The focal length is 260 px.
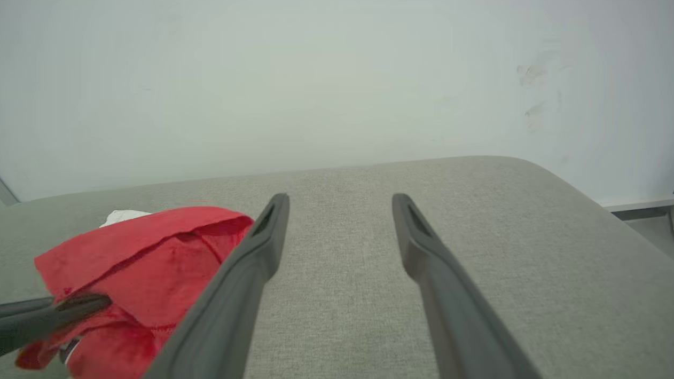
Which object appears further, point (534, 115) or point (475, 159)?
point (534, 115)

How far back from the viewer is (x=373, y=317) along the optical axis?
8.38 inches

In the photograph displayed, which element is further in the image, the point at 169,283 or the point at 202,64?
the point at 202,64

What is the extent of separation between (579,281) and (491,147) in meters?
0.458

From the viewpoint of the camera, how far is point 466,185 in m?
0.369

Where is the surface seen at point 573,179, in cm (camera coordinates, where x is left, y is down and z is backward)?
(-61.4, -2.7, -65.8)

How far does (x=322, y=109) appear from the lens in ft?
1.886

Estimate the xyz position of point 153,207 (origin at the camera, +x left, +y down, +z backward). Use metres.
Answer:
(0.281, 0.027, -0.394)

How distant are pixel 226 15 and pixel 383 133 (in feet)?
1.298

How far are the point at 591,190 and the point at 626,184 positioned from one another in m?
0.101

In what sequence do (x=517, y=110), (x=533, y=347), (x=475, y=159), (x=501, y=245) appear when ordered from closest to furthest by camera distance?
1. (x=533, y=347)
2. (x=501, y=245)
3. (x=475, y=159)
4. (x=517, y=110)

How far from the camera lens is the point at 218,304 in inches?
2.52

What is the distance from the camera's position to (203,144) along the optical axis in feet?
2.023

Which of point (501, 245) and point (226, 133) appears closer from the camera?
point (501, 245)

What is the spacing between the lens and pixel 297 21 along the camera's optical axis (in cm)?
49.3

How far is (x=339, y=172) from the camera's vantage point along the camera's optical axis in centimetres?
44.5

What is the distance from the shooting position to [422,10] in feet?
1.591

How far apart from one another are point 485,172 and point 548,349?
0.272m

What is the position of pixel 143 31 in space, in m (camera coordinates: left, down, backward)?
(0.387, -0.317, -0.500)

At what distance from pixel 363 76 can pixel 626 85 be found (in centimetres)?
59.3

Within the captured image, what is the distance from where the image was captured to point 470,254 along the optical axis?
0.855 feet

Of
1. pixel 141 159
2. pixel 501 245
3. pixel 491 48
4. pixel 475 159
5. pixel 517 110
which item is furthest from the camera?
pixel 141 159

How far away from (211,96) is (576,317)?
2.178 feet
